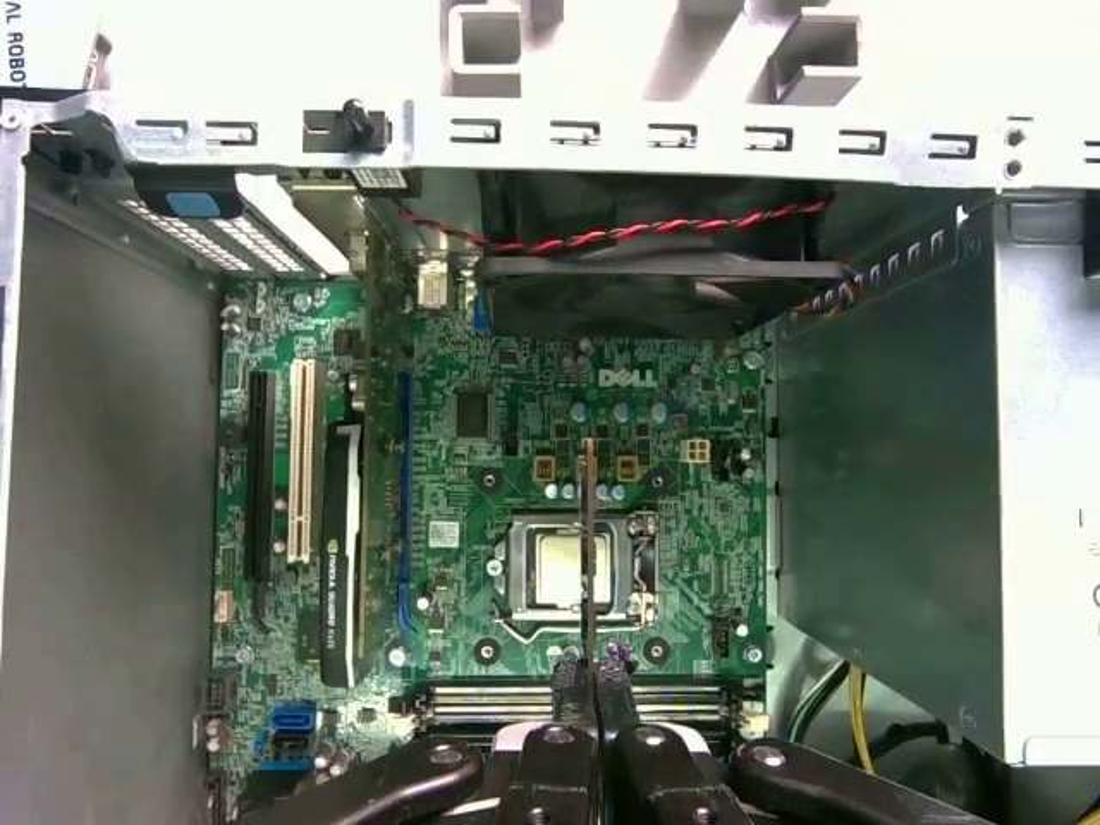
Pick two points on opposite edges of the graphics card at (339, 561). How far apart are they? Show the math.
Real span ≈ 8.9 cm
Edges: (335, 686), (344, 425)
Span in pixels = sqrt((344 - 335)^2 + (686 - 425)^2) = 261 px
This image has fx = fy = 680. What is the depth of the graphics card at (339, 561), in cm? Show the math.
Distance from the camera = focal length * real span / span in pixels = 680 * 8.9 / 261 = 23.2 cm
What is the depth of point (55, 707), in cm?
20.3
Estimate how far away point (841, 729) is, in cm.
31.3
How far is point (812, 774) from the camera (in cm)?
10.2
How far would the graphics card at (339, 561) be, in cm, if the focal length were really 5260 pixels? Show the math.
Distance from the camera = focal length * real span / span in pixels = 5260 * 8.9 / 261 = 179.4 cm
